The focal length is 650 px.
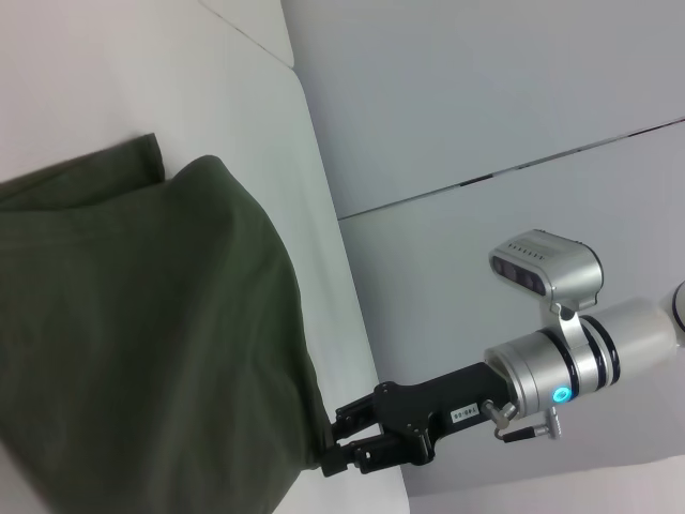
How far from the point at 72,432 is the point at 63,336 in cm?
4.4

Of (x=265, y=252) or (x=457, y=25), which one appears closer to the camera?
(x=265, y=252)

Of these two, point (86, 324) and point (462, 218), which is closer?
point (86, 324)

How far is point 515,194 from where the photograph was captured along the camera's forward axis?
2.589 ft

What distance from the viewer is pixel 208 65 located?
57.8 cm

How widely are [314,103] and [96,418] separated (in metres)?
0.639

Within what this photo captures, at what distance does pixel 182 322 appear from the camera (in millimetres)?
342

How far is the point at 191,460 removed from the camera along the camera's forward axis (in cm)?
31.9

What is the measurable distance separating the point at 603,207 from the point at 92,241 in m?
0.603

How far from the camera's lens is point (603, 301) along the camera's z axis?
76.5cm

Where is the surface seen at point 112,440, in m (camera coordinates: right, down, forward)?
(-0.097, 0.079, 0.288)

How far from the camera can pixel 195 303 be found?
35.4 centimetres

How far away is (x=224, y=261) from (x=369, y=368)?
456 mm

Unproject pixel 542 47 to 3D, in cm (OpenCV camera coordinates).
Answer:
(24.2, -24.9, 76.9)

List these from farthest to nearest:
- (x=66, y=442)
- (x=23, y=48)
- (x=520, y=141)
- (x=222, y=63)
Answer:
(x=520, y=141)
(x=222, y=63)
(x=23, y=48)
(x=66, y=442)

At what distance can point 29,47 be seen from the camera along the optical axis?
1.165ft

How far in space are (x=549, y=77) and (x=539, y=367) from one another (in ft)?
1.389

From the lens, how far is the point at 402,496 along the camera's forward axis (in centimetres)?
79.4

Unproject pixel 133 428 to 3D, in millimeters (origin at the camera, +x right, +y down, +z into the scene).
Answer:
(-90, 75, 295)

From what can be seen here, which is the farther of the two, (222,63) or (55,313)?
(222,63)

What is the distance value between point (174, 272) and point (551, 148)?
0.553 m

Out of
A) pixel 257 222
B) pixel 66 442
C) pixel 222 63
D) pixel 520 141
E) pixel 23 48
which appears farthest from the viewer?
pixel 520 141

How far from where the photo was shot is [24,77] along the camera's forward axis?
0.344 m
